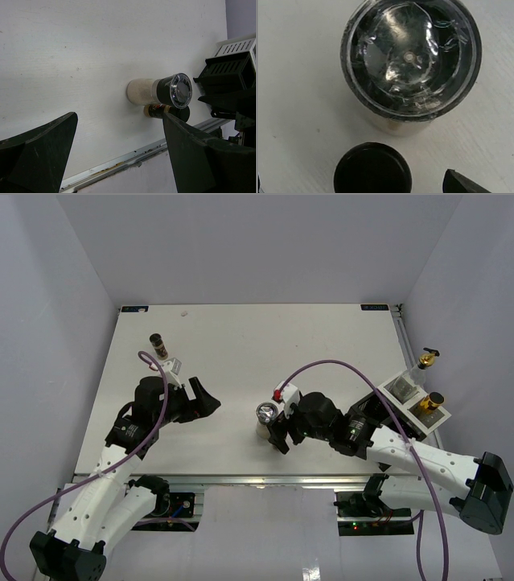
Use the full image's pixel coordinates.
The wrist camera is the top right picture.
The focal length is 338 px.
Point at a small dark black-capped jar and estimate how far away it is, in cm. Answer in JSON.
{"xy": [372, 182], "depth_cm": 17.2}
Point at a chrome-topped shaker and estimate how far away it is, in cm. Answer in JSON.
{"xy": [410, 51], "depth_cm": 14.7}
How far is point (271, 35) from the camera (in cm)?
29.1
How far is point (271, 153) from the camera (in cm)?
28.7
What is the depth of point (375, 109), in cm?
15.0
